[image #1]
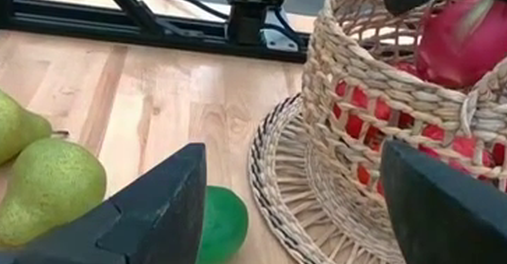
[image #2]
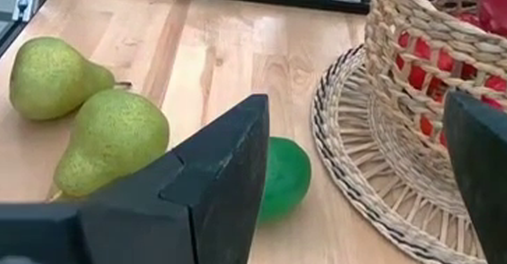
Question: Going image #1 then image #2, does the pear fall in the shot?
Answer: no

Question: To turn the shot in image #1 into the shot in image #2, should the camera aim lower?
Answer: yes

